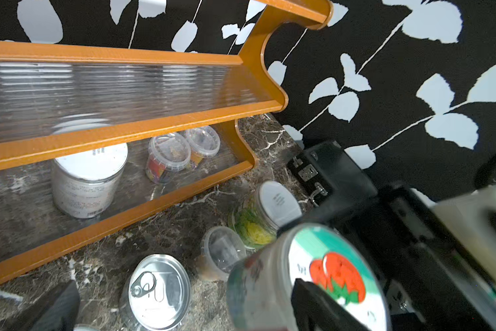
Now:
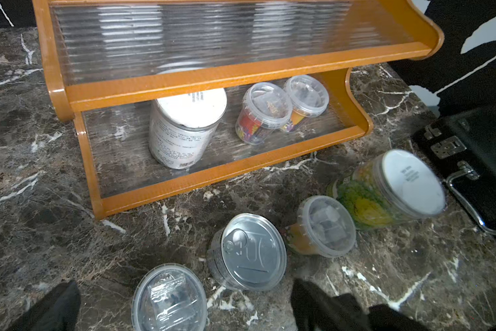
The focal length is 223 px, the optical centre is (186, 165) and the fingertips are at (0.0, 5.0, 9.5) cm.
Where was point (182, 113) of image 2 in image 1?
[82, 167]
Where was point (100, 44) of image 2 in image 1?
out of view
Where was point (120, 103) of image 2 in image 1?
[2, 168]
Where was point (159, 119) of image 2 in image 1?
[58, 173]
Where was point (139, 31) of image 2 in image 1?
[31, 90]
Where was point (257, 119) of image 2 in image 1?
[161, 163]
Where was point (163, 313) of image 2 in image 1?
out of view
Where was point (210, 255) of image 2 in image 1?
[122, 303]
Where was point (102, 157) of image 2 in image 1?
out of view
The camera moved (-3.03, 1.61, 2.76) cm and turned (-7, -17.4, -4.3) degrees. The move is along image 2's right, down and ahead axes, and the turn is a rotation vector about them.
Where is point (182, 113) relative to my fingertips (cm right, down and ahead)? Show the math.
Match in image 1: (82, 167)
Lens distortion: small
Corrected for the turn = (82, 167) rotated by (7, 17.4, 4.3) degrees = (157, 136)
Disparity in x = 157 - 182 = -25 px
Pixels from centre = 157 - 186 = -29 px
Depth = (focal length × move right - pixels from centre × move ahead) / disparity = (223 × (-3.03) - (-29) × 2.76) / (-25) = (-675.69 - (-80.04)) / (-25) = -595.65 / (-25) = 23.8 cm
Right of the camera ≈ -0.4 cm
Down from the camera ≈ -5.2 cm
From the fingertips = (right, down, depth) - fingertips = (-0.4, -5.2, 23.8) - (0.0, 5.0, 9.5) = (-0.4, -10.2, 14.3) cm
Between the fingers? no
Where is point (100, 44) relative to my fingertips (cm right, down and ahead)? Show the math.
Match in image 1: out of view, so can't triangulate
Estimated depth ≈ 20.0 cm
Right of the camera ≈ -7.7 cm
Down from the camera ≈ -10.1 cm
From the fingertips = (right, down, depth) - fingertips = (-7.7, -10.1, 20.0) - (0.0, 5.0, 9.5) = (-7.7, -15.1, 10.5) cm
Between the fingers? no
